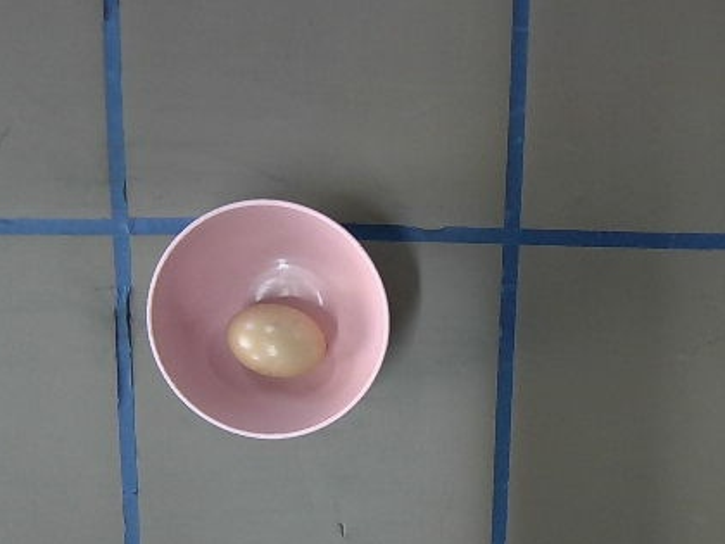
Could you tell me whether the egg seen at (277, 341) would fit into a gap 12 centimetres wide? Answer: Yes.
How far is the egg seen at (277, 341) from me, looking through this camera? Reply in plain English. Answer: The camera sees the egg seen at (277, 341) at a depth of 46.3 centimetres.
